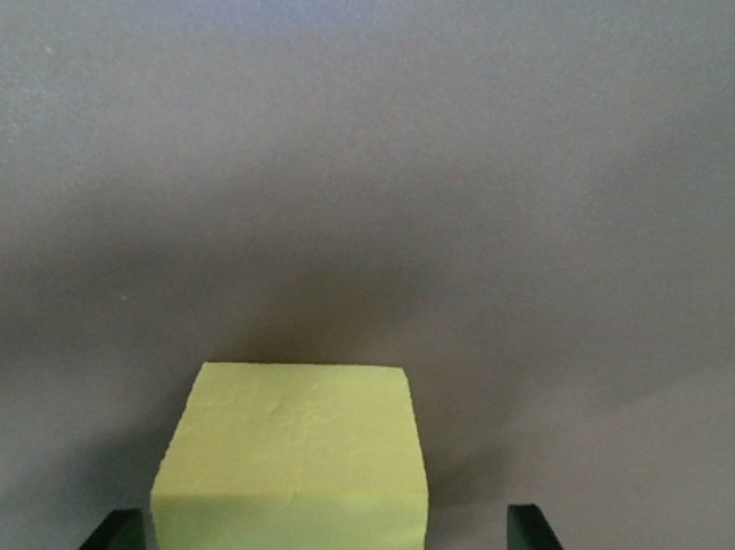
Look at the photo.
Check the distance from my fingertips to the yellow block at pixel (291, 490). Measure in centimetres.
3.8 centimetres

